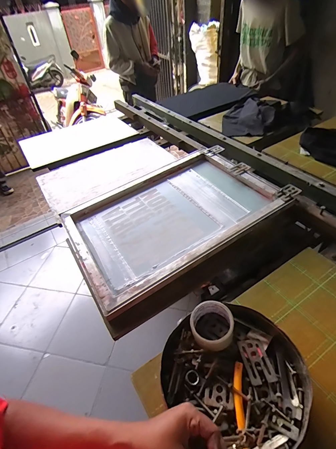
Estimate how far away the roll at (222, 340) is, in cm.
51.9
